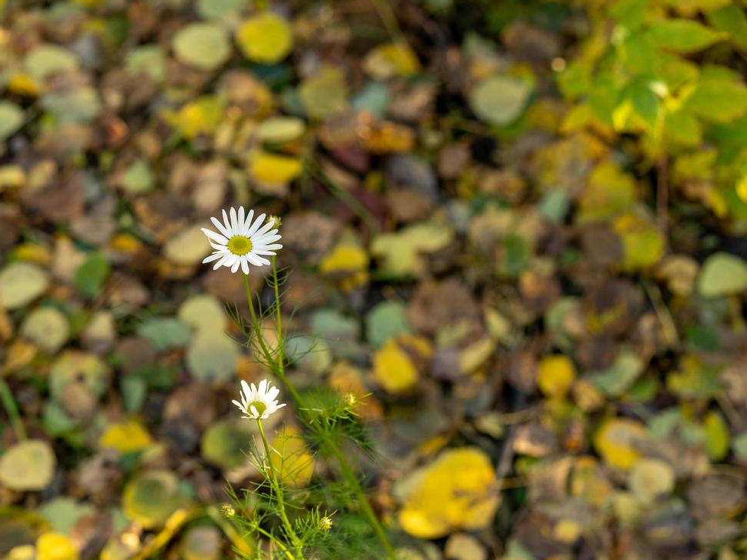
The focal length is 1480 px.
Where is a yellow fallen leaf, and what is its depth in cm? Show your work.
Position in the image: (452, 495)
Endpoints: (406, 531), (492, 463)
Size in the image = sqrt((492 - 406)**2 + (531 - 463)**2) = 110 px
Actual size ~ 5.9 cm
Distance = focal length * actual size / size in the image = 1480 * 5.9 / 110 = 79.4 cm
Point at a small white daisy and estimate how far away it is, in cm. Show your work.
Position in the image: (242, 239)
Endpoints: (212, 245), (280, 234)
Size in the image = sqrt((280 - 212)**2 + (245 - 234)**2) = 69 px
Actual size ~ 3.0 cm
Distance = focal length * actual size / size in the image = 1480 * 3.0 / 69 = 64.3 cm
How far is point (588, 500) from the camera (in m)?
0.809
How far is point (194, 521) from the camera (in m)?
0.805
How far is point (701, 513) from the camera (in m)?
0.802
